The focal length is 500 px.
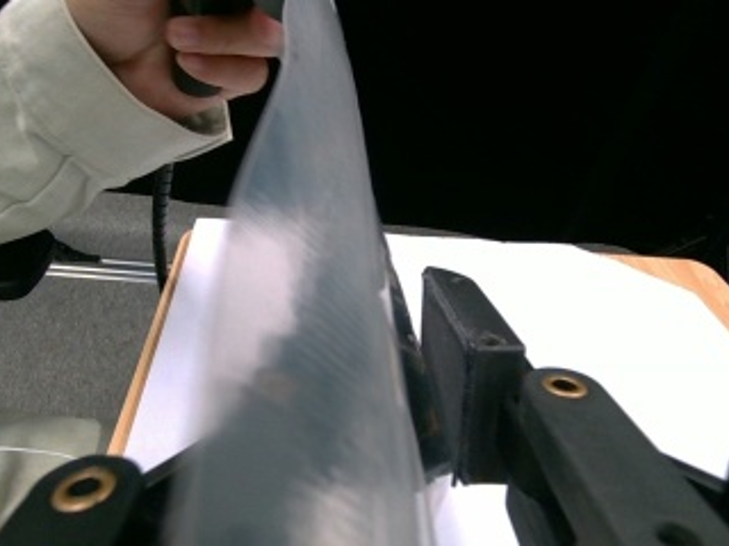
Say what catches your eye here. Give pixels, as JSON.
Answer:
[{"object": "film", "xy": [304, 296]}]

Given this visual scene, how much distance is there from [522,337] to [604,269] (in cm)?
15.8

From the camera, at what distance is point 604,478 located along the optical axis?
54 millimetres

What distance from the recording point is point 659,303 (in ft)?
1.60

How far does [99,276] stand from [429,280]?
1.45 m

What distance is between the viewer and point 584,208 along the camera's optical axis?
1.40 meters

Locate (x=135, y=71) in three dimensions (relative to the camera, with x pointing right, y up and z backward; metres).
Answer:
(-0.118, 0.104, -0.248)

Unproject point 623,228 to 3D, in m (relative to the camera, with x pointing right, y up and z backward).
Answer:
(0.734, 0.127, -1.439)

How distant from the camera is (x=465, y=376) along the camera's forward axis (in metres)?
0.08

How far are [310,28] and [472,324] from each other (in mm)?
93

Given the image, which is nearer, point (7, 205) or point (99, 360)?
point (7, 205)

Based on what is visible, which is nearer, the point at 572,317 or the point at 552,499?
the point at 552,499

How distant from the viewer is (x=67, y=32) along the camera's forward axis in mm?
230

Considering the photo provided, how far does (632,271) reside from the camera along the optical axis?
523mm

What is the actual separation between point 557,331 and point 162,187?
0.35 meters

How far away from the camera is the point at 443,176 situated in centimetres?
133.4

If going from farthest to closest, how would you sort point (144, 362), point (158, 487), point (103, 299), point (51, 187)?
point (103, 299) > point (144, 362) > point (51, 187) > point (158, 487)

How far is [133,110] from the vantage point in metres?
0.26
